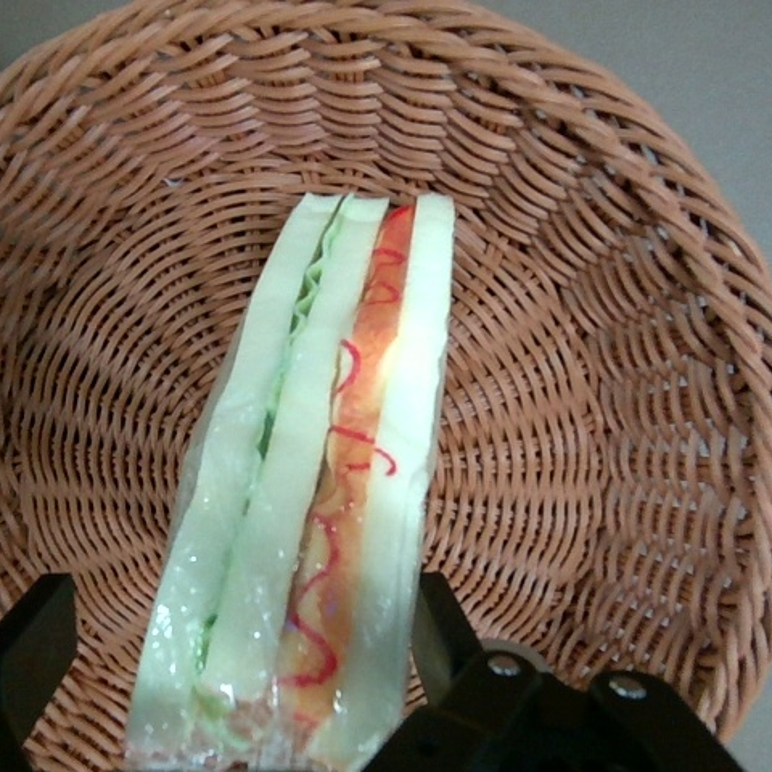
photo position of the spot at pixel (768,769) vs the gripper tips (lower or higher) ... lower
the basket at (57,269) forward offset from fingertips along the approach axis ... 69 mm
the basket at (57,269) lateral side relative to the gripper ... left
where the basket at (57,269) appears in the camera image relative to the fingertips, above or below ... above
